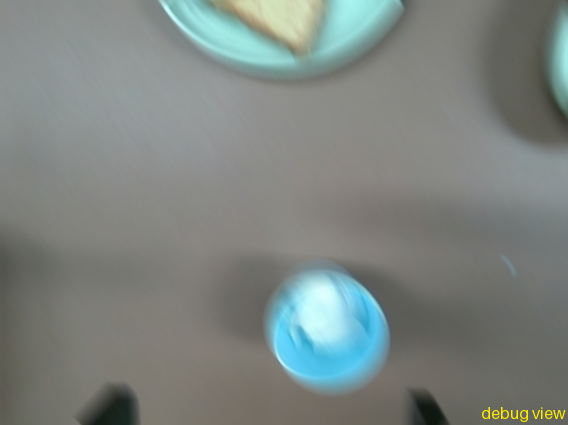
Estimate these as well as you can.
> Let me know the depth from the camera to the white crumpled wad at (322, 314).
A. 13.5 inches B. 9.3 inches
A
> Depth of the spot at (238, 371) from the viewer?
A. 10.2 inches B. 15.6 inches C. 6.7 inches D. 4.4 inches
B
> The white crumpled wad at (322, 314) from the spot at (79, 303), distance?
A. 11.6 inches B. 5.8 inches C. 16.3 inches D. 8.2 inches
D
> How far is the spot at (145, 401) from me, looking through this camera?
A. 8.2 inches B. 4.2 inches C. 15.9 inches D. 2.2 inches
C
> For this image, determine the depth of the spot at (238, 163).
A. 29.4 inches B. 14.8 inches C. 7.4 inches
B
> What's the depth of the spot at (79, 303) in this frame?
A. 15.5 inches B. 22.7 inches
A
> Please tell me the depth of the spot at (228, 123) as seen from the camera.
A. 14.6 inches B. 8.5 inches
A
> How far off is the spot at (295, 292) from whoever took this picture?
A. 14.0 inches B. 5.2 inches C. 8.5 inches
A
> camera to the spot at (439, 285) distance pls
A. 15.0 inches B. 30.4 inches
A
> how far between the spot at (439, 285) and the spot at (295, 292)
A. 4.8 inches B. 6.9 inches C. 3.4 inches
A
